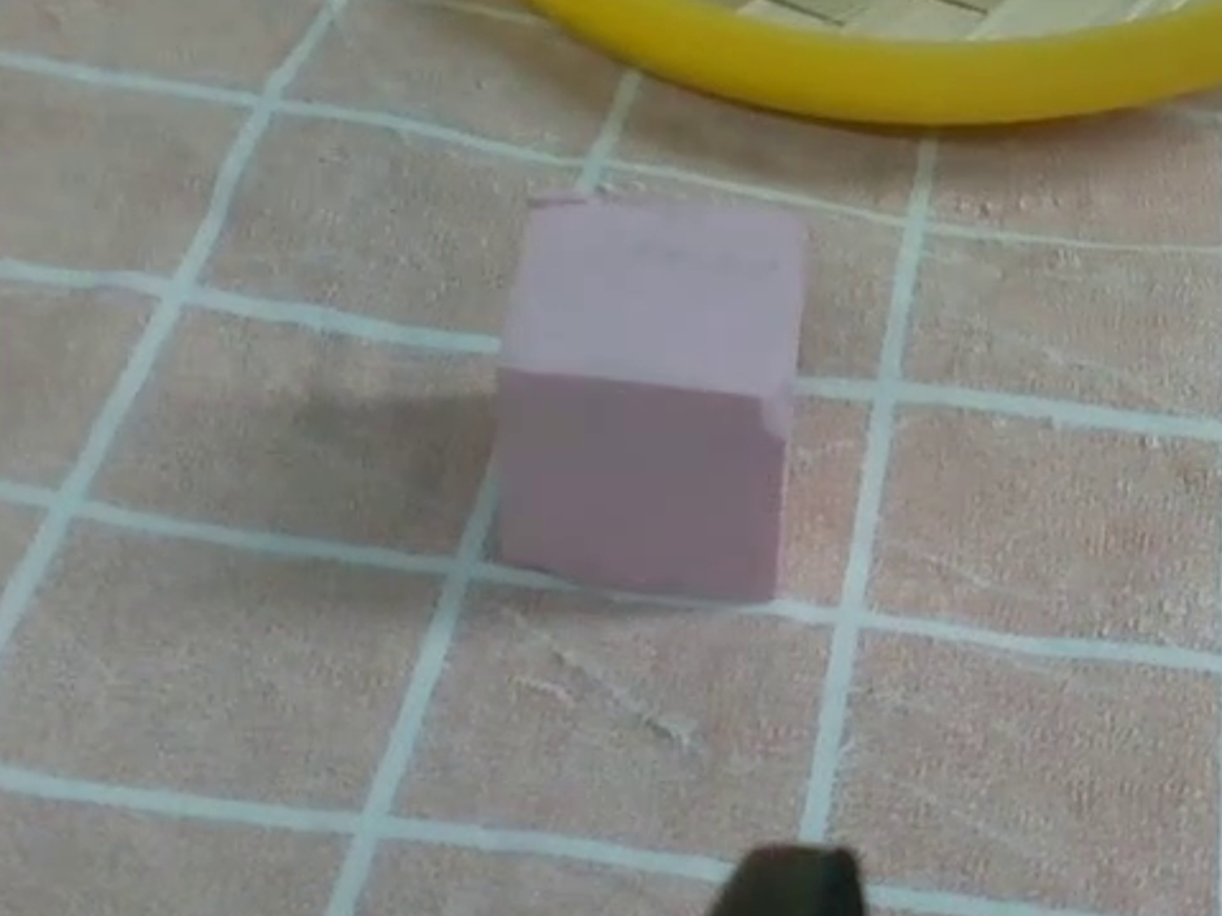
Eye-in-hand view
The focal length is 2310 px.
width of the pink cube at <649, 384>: 1.3 inches.
